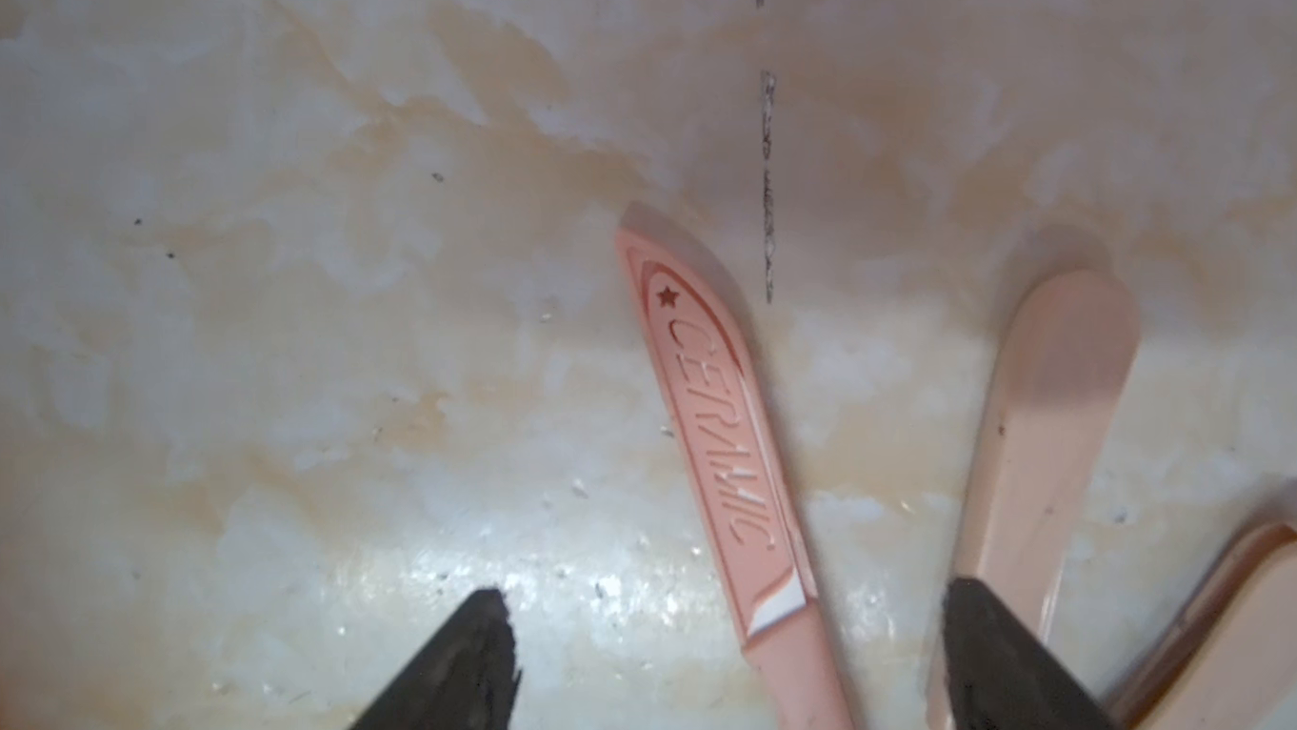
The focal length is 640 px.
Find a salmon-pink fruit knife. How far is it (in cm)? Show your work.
Pixel: (697, 352)
Endpoints: (711, 545), (796, 519)
Apparent size = sqrt((796 - 711)**2 + (545 - 519)**2) = 89 px
Actual size ~ 2.0 cm
Distance from the camera = focal length * actual size / apparent size = 640 * 2.0 / 89 = 14.4 cm
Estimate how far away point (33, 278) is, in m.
0.135
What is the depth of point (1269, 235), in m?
0.130
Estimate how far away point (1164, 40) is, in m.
0.123
